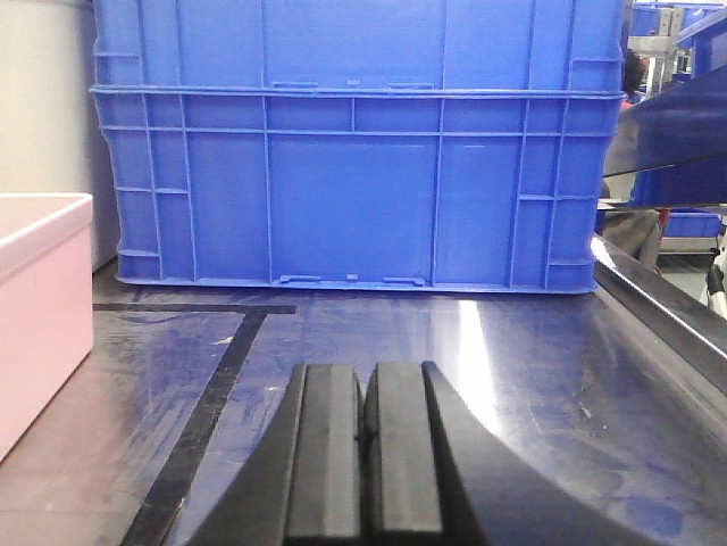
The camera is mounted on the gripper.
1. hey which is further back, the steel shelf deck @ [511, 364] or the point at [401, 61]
The point at [401, 61].
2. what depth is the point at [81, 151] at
48.0 cm.
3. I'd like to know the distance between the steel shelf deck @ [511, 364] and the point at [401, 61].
24.4 cm.
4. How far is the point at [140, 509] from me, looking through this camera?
23.9 cm.
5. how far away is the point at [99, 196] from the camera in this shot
50.3 cm.
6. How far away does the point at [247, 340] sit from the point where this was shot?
39.1 cm.
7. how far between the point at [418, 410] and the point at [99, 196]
48.2 cm.
